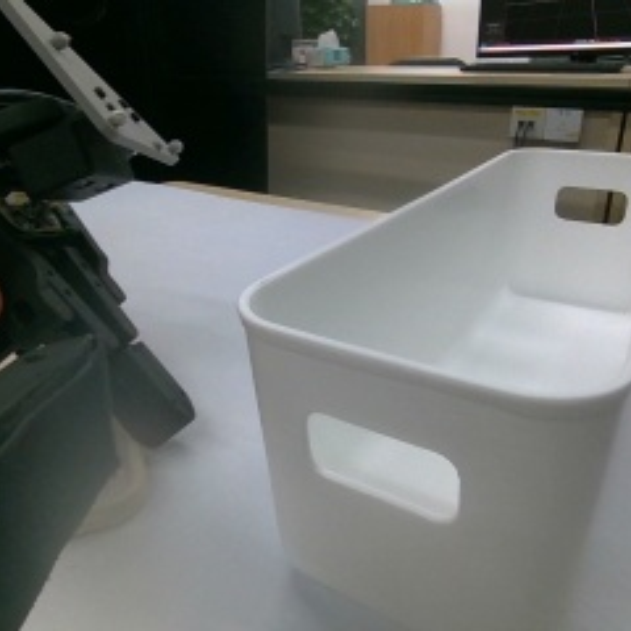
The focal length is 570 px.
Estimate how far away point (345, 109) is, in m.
1.708
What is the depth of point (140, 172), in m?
1.656
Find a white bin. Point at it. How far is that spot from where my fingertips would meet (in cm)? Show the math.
Where the fingertips would meet: at (380, 347), depth ≈ 11.2 cm
White bin: at (445, 337), depth ≈ 30.2 cm
Ahead = object depth - fingertip depth = 30.2 - 11.2 = 19.0 cm
Right of the fingertips ≈ 4.9 cm
Down from the fingertips ≈ 0.6 cm
Distance = √(ahead² + right² + down²) = √(19.0² + 4.9² + 0.6²) = 19.6 cm
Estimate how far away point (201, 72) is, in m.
1.516
